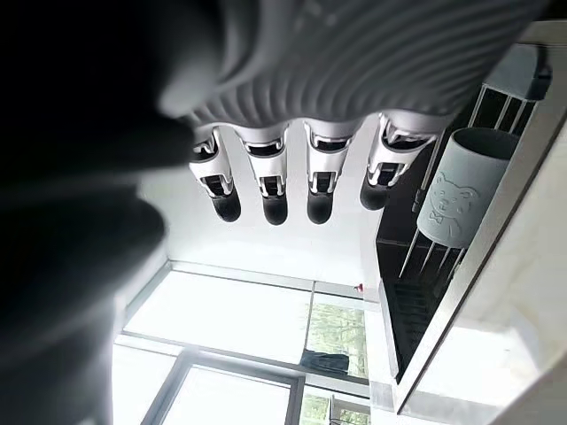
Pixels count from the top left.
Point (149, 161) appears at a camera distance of 6.2 centimetres.
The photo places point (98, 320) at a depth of 6.3 centimetres.
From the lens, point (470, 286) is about 21.0 centimetres away.
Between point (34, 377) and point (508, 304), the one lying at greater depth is point (508, 304).
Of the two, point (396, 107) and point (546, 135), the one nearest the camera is point (396, 107).
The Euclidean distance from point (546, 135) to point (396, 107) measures 15.4 centimetres.
